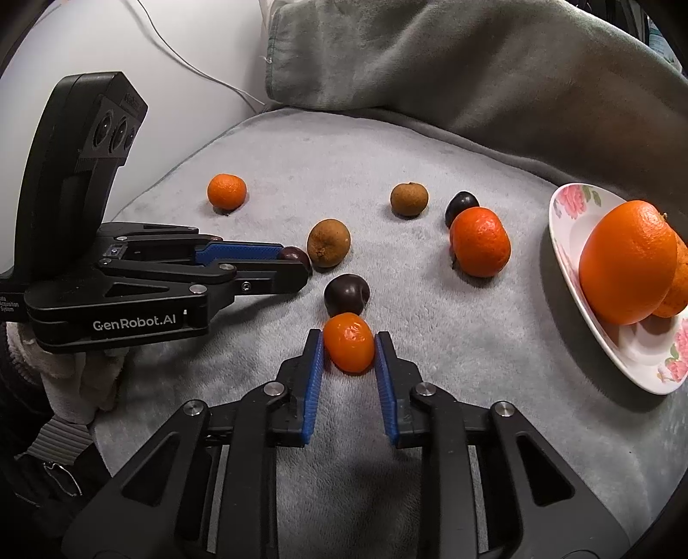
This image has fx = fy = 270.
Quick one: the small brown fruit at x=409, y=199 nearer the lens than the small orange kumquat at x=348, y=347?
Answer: No.
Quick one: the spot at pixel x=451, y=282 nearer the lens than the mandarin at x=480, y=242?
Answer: No.
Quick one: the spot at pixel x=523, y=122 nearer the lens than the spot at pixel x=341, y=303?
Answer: No.
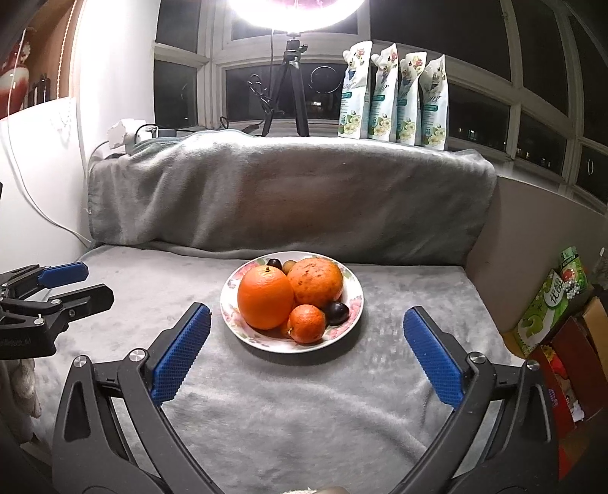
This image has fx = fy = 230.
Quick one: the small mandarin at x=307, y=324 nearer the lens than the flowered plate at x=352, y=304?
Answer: Yes.
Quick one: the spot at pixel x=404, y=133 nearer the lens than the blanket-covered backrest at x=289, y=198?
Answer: No.
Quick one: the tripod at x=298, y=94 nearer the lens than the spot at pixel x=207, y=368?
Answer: No.
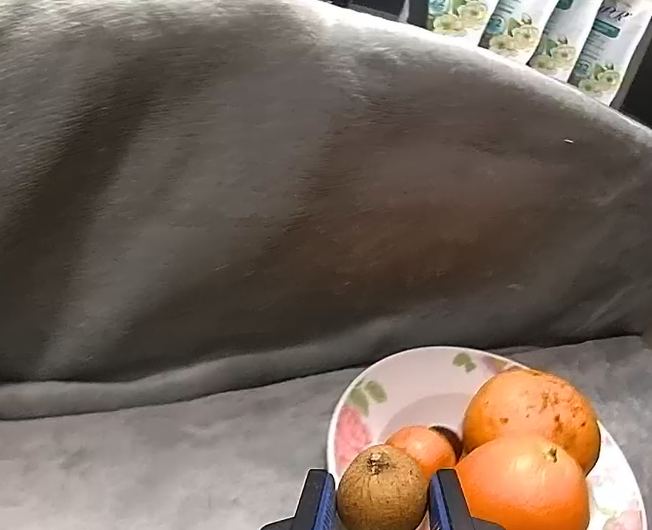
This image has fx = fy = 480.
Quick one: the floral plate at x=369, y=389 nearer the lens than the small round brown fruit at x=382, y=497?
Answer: No.
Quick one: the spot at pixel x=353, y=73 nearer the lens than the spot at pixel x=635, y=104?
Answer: Yes.
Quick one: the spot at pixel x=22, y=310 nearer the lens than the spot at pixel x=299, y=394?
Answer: Yes.
